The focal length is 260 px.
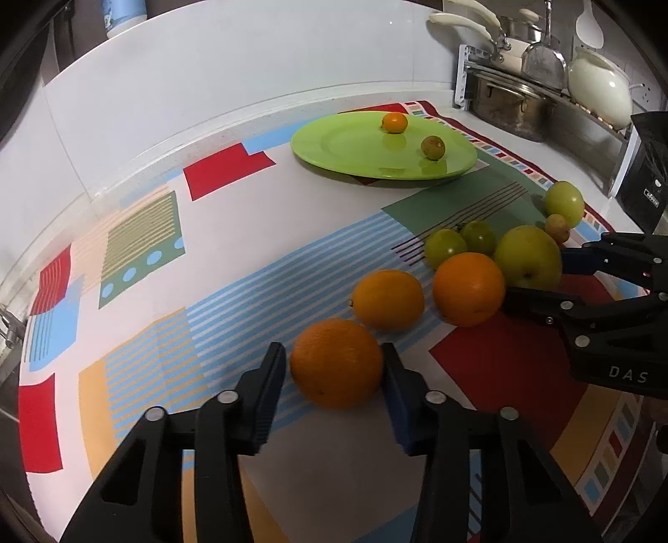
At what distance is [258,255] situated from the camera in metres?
0.181

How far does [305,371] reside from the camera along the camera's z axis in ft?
0.317

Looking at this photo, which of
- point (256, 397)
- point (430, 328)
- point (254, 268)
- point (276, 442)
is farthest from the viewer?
point (254, 268)

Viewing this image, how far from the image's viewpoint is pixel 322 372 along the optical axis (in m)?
0.094

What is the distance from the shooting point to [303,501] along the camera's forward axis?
8.5cm

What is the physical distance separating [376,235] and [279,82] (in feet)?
0.953

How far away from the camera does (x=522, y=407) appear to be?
9.8cm

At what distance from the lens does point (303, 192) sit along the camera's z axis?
0.226m

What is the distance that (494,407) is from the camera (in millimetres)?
102

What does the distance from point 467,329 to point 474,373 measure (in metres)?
0.027

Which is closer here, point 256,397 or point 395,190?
point 256,397

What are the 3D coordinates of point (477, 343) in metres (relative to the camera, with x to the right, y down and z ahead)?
(0.083, 0.034, 0.126)

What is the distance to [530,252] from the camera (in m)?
0.112

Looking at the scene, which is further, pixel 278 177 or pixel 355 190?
pixel 278 177

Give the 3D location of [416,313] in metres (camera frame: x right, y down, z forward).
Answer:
(0.043, 0.015, 0.122)

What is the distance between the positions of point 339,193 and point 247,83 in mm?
230

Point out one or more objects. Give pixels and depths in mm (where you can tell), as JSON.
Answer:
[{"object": "colourful patterned mat", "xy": [251, 251], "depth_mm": 184}, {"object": "black box", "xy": [647, 184]}]

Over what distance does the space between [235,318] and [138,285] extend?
109 millimetres
